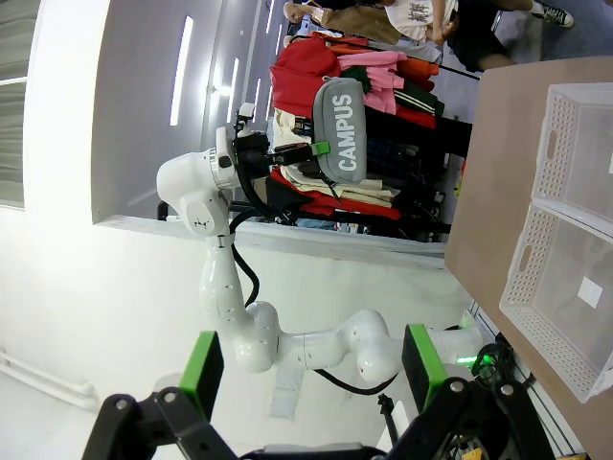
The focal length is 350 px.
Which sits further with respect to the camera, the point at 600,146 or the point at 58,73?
the point at 58,73

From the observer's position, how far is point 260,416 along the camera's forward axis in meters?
2.306

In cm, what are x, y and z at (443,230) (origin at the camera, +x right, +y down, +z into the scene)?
(95.7, -4.0, 232.2)

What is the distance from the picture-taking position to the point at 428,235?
2766 millimetres

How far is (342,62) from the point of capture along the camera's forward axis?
1648 mm

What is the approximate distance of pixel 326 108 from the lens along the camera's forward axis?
63.0cm

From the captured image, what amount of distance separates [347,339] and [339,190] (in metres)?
1.180

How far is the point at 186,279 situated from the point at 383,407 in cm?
126.8

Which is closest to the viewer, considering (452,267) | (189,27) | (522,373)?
(522,373)

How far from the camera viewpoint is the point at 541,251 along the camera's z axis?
544 mm

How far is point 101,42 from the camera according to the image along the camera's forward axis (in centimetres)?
153.0

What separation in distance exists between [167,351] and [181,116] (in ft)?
7.139

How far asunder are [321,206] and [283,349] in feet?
4.197

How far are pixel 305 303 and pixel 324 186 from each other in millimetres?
688

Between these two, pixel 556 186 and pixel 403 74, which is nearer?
pixel 556 186

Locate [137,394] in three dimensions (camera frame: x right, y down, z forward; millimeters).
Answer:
(-1235, 1145, 2127)

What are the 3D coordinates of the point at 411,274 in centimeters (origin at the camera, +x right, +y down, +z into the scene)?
(61.6, 22.9, 200.3)

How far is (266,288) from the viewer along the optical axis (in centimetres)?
198.7

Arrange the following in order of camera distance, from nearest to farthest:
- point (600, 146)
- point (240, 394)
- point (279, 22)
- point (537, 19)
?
point (600, 146)
point (537, 19)
point (240, 394)
point (279, 22)

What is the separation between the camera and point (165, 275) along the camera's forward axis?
1.901m

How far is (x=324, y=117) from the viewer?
0.637 m

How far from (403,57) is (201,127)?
2717 mm

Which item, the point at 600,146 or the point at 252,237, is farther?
the point at 252,237
